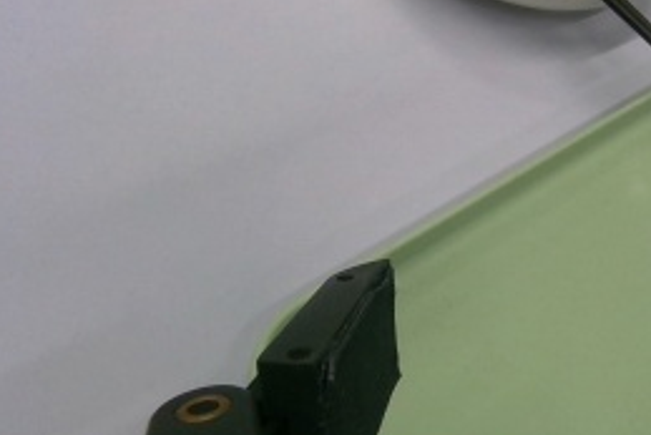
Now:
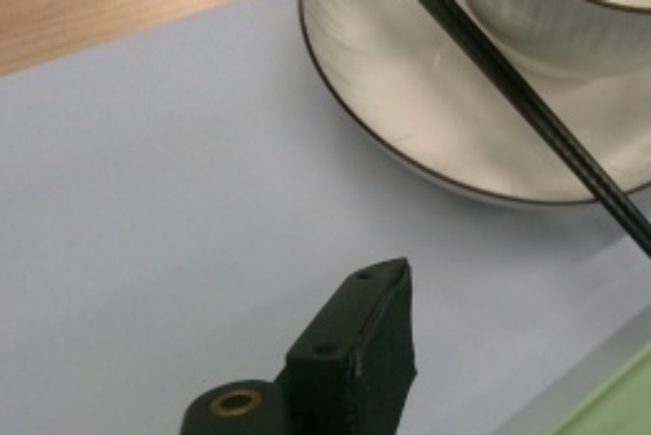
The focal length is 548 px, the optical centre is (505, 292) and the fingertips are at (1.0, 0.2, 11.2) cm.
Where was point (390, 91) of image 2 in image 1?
out of view
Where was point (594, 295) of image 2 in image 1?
[590, 84]
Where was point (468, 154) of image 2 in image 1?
out of view
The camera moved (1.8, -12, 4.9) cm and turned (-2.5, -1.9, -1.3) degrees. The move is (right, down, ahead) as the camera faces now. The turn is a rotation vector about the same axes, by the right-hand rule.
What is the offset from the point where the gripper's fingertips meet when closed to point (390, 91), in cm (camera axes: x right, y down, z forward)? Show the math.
Match in image 1: out of view, so can't triangulate
Depth by eye ≈ 23.1 cm
Right of the camera = (x - centre x) * depth / focal length = (390 - 505) * 23.1 / 548 = -4.8 cm
Down from the camera = (y - centre y) * depth / focal length = (91 - 292) * 23.1 / 548 = -8.5 cm
Offset = (right, down, depth) - fingertips = (-4.8, -8.5, 23.1) - (1.0, 0.2, 11.2) = (-5.8, -8.7, 11.9) cm
Is that point where the fingertips would close? no
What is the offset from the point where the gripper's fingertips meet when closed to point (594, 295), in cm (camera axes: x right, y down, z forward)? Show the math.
Match in image 1: (590, 84)
Lens distortion: small
Corrected for the turn = (590, 84) rotated by (2.5, 1.9, 1.3) degrees = (616, 57)
Disparity in y = 57 - 295 = -238 px
Pixels from centre = 57 - 292 = -235 px
Depth = (focal length * move down - pixels from centre * move ahead) / disparity = (548 * (-12) - (-235) * 4.9) / (-238) = (-6576 - (-1151.5)) / (-238) = -5424.5 / (-238) = 22.8 cm
Right of the camera = (x - centre x) * depth / focal length = (594 - 505) * 22.8 / 548 = 3.7 cm
Down from the camera = (y - centre y) * depth / focal length = (295 - 292) * 22.8 / 548 = 0.1 cm
Offset = (right, down, depth) - fingertips = (3.7, 0.1, 22.8) - (1.0, 0.2, 11.2) = (2.7, -0.1, 11.6) cm
Is that point where the fingertips would close? no
